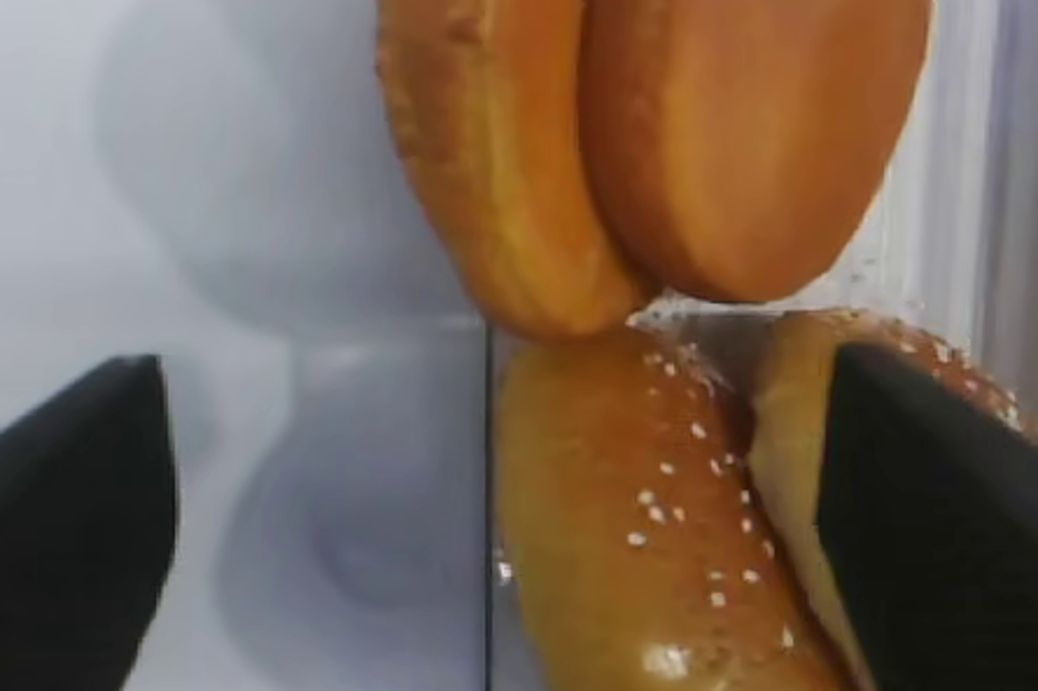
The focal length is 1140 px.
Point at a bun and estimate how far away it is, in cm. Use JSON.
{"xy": [700, 689], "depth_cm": 16.2}
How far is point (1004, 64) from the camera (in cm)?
24.4
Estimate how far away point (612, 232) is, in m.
0.183
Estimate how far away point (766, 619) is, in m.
0.170
